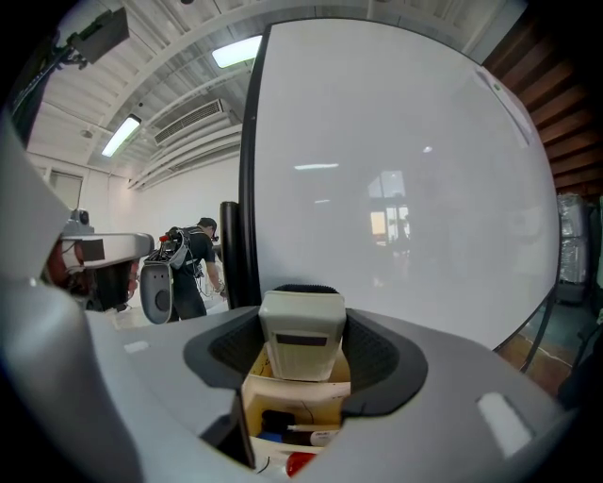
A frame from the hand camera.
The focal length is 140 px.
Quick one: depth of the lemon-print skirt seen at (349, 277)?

No lemon-print skirt in this image.

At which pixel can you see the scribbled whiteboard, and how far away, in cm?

No scribbled whiteboard in this image.

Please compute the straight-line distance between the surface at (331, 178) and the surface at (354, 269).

~9.7 cm.

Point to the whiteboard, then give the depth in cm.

(405, 190), 13.3 cm

